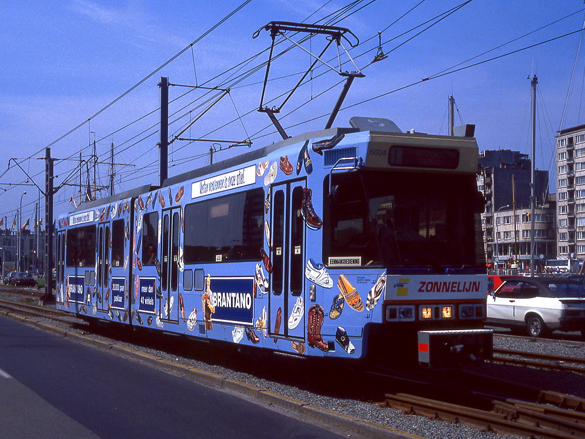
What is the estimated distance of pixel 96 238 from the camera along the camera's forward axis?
62.5 ft

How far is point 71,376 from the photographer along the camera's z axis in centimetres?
1186

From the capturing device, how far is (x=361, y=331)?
901 cm

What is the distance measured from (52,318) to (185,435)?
19715 mm

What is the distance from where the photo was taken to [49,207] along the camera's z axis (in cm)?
3518

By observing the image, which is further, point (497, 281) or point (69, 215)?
point (497, 281)

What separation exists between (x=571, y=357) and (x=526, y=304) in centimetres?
539

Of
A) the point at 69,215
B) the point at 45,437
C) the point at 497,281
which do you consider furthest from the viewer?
the point at 497,281

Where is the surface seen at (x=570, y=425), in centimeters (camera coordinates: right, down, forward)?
(266, 196, 708)

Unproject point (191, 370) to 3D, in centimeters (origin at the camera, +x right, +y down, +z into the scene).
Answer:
(-158, 235, 1162)

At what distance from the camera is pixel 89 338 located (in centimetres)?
1754

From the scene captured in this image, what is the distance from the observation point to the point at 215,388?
10.6 meters

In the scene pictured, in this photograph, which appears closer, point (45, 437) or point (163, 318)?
point (45, 437)

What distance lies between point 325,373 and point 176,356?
401 centimetres

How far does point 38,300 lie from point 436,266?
34.2m

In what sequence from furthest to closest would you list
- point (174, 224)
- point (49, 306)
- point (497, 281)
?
point (49, 306) > point (497, 281) > point (174, 224)

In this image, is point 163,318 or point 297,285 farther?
point 163,318

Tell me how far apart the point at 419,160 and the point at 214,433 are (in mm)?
4292

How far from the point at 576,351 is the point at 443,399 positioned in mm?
7241

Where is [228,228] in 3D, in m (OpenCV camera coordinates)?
(-1.04, 0.14, 12.04)

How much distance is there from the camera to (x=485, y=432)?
7.36m

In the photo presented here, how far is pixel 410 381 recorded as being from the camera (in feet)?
33.7

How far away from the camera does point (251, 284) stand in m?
11.1
